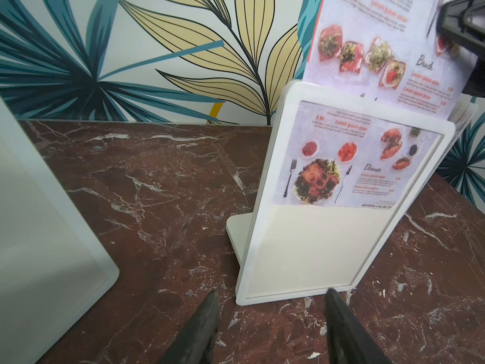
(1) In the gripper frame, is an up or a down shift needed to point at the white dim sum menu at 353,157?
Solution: In the end effector's frame, the vertical direction toward the white dim sum menu at 353,157 is up.
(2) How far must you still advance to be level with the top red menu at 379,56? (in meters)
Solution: Close to 0.096 meters.
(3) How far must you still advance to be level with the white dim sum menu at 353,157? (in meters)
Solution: Close to 0.099 meters.
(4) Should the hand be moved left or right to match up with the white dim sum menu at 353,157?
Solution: I'm going with right.
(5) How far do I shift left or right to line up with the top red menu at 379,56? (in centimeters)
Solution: For the top red menu at 379,56: 7.3 centimeters right.
